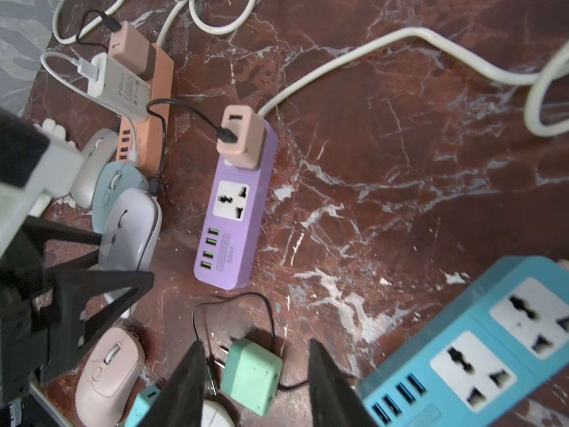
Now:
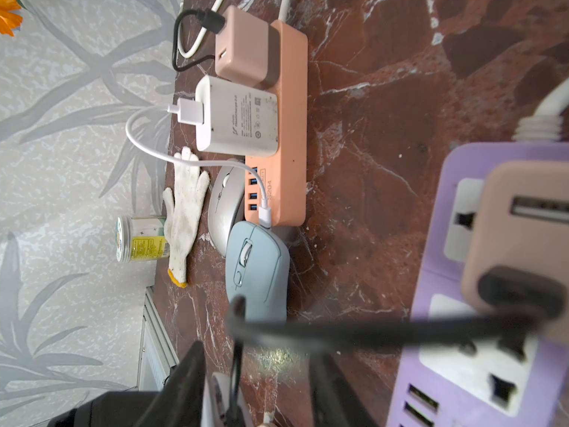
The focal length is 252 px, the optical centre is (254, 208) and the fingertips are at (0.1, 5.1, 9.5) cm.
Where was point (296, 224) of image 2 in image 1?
[155, 173]
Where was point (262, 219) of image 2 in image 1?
[131, 159]
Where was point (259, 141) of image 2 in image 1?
[135, 107]
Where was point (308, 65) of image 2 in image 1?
[173, 77]
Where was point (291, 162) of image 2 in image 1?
[156, 130]
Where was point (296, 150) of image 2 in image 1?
[160, 122]
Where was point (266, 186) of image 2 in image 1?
[137, 139]
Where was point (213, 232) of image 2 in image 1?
[76, 192]
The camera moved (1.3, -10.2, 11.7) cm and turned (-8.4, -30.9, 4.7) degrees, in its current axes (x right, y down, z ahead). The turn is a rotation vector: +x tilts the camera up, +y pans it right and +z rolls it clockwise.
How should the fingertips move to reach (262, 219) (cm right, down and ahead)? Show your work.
Same point in image 1: (131, 159)
Lens distortion: small, but non-square pixels can throw off triangulation
Depth: about 20.3 cm
Right of the camera = (x - centre x) * depth / focal length = (262 - 254) * 20.3 / 252 = 0.6 cm
Down from the camera = (y - centre y) * depth / focal length = (219 - 208) * 20.3 / 252 = 0.9 cm
Offset = (right, down, depth) - fingertips = (0.6, 0.9, 20.3) - (0.1, 5.1, 9.5) = (0.5, -4.2, 10.8) cm
Between the fingers? no
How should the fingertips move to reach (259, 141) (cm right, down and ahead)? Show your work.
Same point in image 1: (135, 107)
Lens distortion: small, but non-square pixels can throw off triangulation
Depth: about 19.1 cm
Right of the camera: about 0.3 cm
Down from the camera: about -4.7 cm
Offset = (right, down, depth) - fingertips = (0.3, -4.7, 19.1) - (0.1, 5.1, 9.5) = (0.2, -9.8, 9.6) cm
Between the fingers? no
